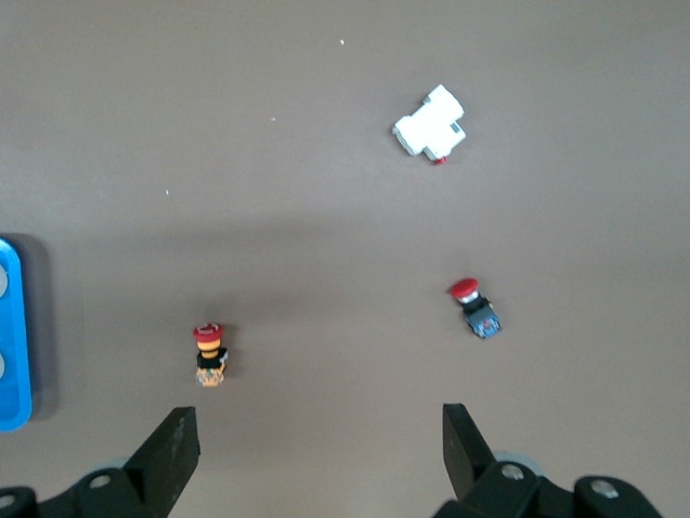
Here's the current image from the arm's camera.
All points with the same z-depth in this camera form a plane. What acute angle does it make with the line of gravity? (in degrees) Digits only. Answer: 81
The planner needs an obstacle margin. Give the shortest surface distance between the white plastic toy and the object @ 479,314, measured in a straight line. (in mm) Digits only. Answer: 157
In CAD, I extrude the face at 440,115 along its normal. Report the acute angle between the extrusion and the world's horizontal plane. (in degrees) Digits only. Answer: 89
